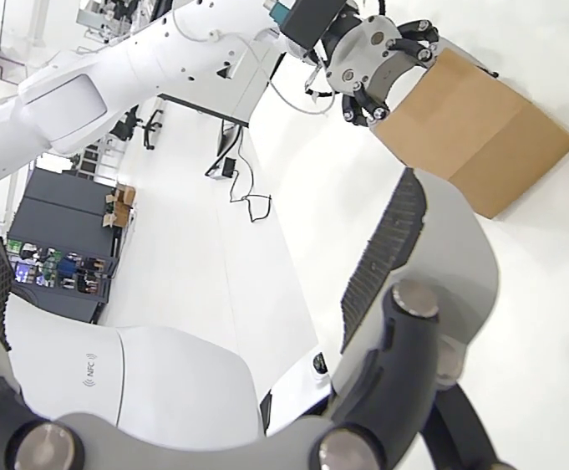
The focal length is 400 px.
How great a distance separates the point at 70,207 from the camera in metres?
4.26

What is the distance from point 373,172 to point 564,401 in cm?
27.4

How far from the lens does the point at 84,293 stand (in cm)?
400.7

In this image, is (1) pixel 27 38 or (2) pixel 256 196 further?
(1) pixel 27 38

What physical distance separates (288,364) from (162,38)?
142.4cm

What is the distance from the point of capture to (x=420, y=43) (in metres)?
0.35

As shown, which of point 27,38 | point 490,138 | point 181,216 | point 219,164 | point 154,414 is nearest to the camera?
point 490,138

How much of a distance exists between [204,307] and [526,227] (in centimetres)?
224.4

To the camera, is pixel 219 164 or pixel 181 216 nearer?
pixel 219 164

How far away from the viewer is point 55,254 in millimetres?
3995

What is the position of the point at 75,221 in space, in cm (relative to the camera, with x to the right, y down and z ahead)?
(-236.3, -13.1, 423.7)

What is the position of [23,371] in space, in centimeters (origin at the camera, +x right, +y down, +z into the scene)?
(-26.3, 14.2, 38.1)

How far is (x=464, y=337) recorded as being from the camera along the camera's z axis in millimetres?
90

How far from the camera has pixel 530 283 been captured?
322 millimetres

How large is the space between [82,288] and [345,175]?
13.701 ft

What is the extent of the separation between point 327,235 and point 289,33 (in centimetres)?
27.9

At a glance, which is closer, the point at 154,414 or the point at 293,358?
the point at 154,414

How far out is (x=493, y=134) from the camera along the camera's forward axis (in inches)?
11.18

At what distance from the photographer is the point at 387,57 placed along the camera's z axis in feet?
1.17

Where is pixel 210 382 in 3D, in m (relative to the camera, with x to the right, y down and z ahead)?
(-0.092, 0.178, 0.499)

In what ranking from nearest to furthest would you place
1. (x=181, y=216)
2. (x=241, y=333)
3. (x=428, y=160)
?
(x=428, y=160), (x=241, y=333), (x=181, y=216)

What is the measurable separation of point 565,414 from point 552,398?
11 millimetres

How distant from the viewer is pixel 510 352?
32.4cm
